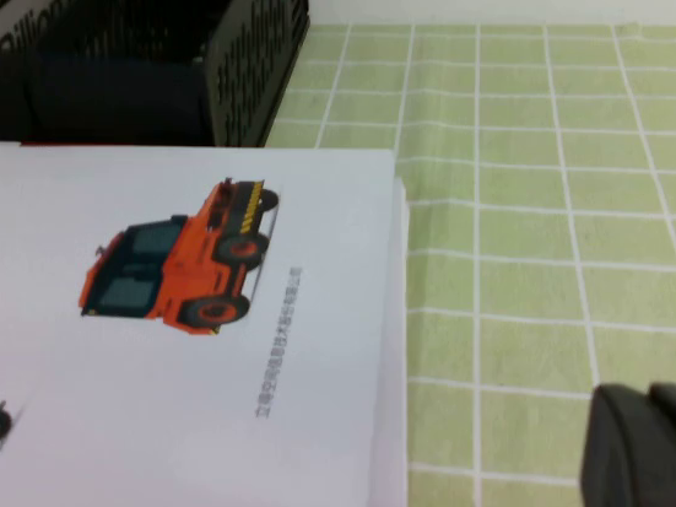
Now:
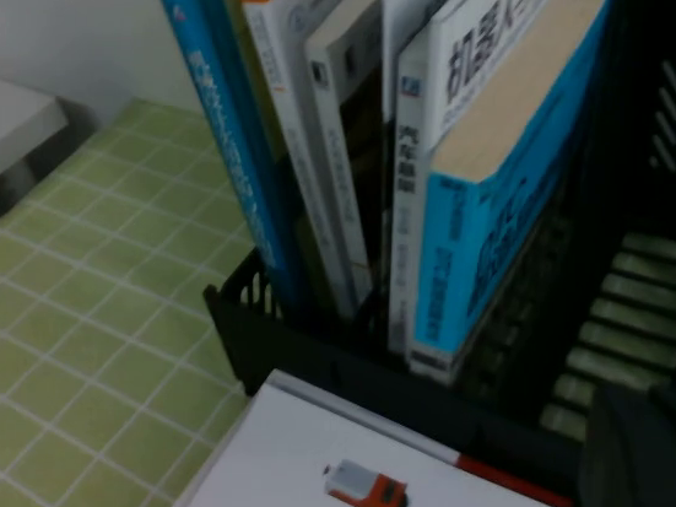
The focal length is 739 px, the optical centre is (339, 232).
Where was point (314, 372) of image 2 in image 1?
out of view
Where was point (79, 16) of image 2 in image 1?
out of view
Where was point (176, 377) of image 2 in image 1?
out of view
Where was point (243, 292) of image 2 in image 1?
out of view
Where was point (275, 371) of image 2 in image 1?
out of view
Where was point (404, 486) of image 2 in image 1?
out of view
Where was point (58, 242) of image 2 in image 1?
out of view
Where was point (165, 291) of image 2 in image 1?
out of view
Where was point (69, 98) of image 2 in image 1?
out of view
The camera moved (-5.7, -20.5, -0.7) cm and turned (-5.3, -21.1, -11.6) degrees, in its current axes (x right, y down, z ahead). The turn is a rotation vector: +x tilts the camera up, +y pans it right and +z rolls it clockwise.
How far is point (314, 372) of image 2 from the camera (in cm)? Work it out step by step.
Match in image 1: out of view, so can't triangulate
Depth: about 41.6 cm
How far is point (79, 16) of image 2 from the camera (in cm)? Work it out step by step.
Match in image 1: out of view, so can't triangulate
Depth: about 71.3 cm
